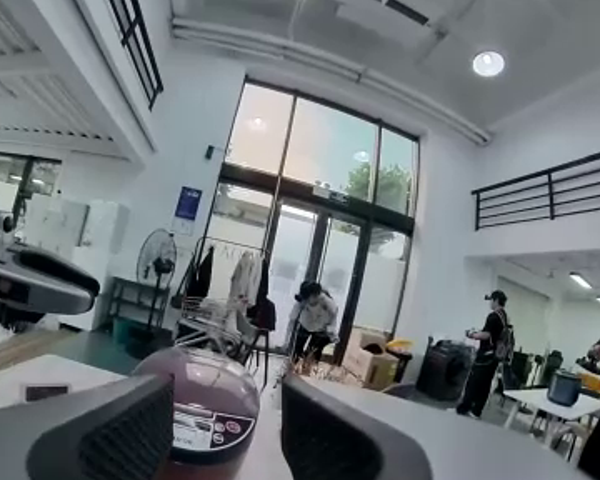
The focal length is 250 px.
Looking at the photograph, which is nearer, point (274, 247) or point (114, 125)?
point (114, 125)

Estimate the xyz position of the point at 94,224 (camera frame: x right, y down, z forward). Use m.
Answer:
(-2.563, -0.246, 2.506)

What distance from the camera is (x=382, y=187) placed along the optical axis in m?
4.68

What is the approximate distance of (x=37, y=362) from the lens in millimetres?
466

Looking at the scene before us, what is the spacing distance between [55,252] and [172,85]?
3.10m

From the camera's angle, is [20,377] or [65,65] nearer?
[20,377]

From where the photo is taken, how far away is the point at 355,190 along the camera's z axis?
14.615 feet

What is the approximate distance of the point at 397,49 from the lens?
4175 millimetres

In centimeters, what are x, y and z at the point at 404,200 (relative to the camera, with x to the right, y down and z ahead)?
(197.0, -73.4, 482.9)

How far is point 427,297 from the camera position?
4352 mm

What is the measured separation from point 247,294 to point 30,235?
3.07 metres

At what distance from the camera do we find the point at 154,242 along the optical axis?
2976 mm

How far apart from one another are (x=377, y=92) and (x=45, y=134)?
5.76m

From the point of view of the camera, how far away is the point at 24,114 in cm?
198.1

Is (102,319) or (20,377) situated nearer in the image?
(20,377)

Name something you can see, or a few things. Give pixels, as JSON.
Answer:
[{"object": "rice cooker", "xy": [194, 447]}]

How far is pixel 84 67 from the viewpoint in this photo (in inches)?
49.65

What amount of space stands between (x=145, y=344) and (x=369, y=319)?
3531 mm
